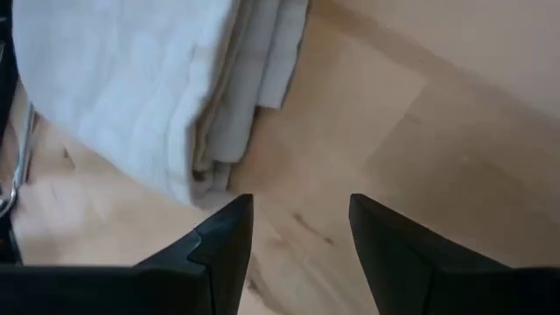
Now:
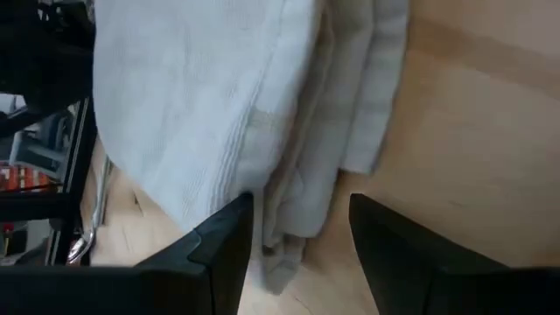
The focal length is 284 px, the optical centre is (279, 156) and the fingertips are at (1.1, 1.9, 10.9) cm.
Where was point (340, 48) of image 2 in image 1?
[256, 6]
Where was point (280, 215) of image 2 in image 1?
[209, 143]
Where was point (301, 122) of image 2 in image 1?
[228, 61]
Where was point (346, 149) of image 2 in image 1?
[262, 87]
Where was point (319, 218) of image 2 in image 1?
[241, 146]
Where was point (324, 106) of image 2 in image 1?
[244, 50]
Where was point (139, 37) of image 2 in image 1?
out of view
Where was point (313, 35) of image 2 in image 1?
out of view
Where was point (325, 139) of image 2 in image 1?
[244, 78]
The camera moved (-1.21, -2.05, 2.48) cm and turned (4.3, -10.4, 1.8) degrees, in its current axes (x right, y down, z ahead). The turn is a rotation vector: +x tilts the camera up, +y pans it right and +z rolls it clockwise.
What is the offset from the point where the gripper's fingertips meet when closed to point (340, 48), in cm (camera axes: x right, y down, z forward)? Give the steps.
In image 1: (256, 6)
Lens distortion: small
Without the rotation = (256, 6) rotated by (-4.3, 10.4, -1.8) degrees = (303, 32)
Parallax in x = 303 - 340 = -37 px
Pixels from centre = 303 - 279 = 24 px
Depth = (focal length · move right - pixels from centre · move ahead) / parallax = (284 · (-1.21) - 24 · 2.48) / (-37) = (-343.64 - 59.52) / (-37) = -403.16 / (-37) = 10.9 cm
Right of the camera = (x - centre x) · depth / focal length = (340 - 279) · 10.9 / 284 = 2.3 cm
Down from the camera = (y - centre y) · depth / focal length = (48 - 156) · 10.9 / 284 = -4.1 cm
From the fingertips = (right, down, depth) - fingertips = (2.3, -4.1, 10.9) - (1.1, 1.9, 10.9) = (1.2, -6.0, 0.0) cm
Would the fingertips close on that exact spot? no
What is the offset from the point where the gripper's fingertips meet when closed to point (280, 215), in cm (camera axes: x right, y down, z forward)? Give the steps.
In image 1: (209, 143)
Lens distortion: small
Without the rotation = (209, 143) rotated by (-4.3, 10.4, -1.8) degrees = (262, 166)
Parallax in y = 166 - 215 = -49 px
Pixels from centre = 166 - 156 = 10 px
Depth = (focal length · move down - pixels from centre · move ahead) / parallax = (284 · (-2.05) - 10 · 2.48) / (-49) = (-582.2 - 24.8) / (-49) = -607 / (-49) = 12.4 cm
Right of the camera = (x - centre x) · depth / focal length = (280 - 279) · 12.4 / 284 = 0.0 cm
Down from the camera = (y - centre y) · depth / focal length = (215 - 156) · 12.4 / 284 = 2.6 cm
From the fingertips = (right, down, depth) - fingertips = (0.0, 2.6, 12.4) - (1.1, 1.9, 10.9) = (-1.1, 0.7, 1.5) cm
Would the fingertips close on that exact spot? maybe
